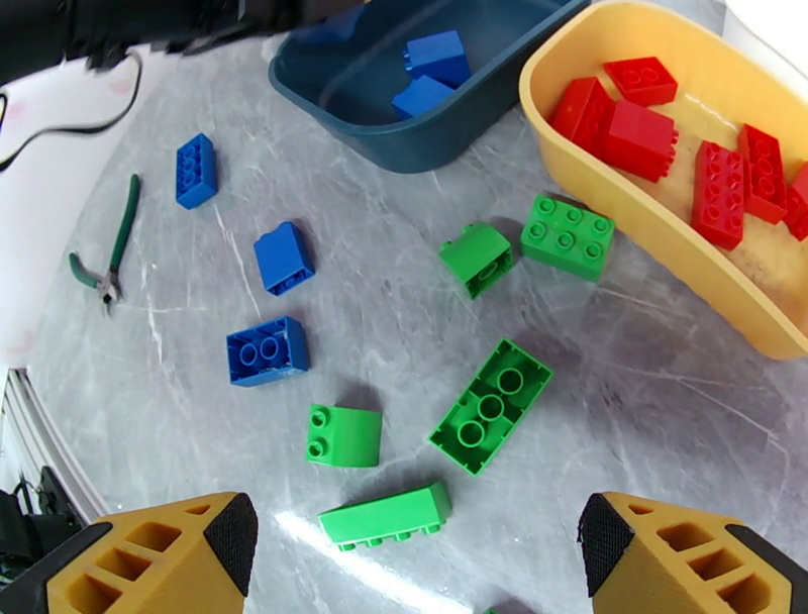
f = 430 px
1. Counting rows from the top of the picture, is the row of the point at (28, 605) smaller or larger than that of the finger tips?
Larger
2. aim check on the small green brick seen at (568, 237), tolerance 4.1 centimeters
No
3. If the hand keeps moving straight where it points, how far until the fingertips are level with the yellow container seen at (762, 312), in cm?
Approximately 7.0 centimeters
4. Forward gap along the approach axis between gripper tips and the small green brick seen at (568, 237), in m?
Approximately 0.150 meters
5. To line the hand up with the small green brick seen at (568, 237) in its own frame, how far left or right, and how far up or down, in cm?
Right by 7.9 centimeters, then up by 2.1 centimeters
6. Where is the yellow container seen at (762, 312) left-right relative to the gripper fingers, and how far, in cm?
Right by 15.8 centimeters
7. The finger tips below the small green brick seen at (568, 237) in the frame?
Yes
